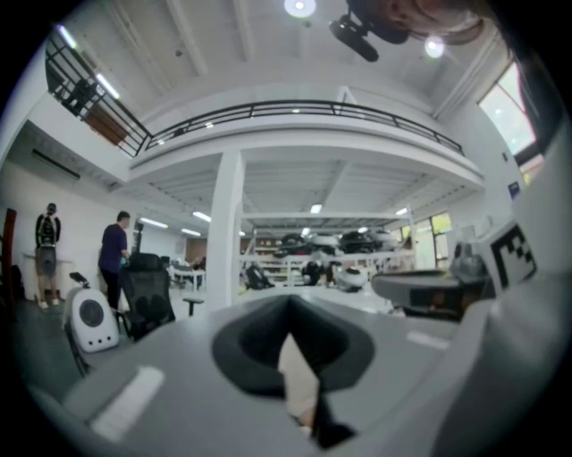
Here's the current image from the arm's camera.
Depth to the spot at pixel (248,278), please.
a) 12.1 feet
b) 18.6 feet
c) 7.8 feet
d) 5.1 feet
d
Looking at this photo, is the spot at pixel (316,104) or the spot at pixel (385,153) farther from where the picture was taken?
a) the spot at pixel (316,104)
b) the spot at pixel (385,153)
a
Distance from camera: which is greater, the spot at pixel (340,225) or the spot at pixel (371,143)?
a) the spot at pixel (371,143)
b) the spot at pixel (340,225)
b
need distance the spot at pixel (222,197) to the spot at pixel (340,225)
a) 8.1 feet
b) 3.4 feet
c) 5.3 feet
c
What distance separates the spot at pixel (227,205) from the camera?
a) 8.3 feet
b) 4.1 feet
b
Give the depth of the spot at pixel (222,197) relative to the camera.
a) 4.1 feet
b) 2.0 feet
a
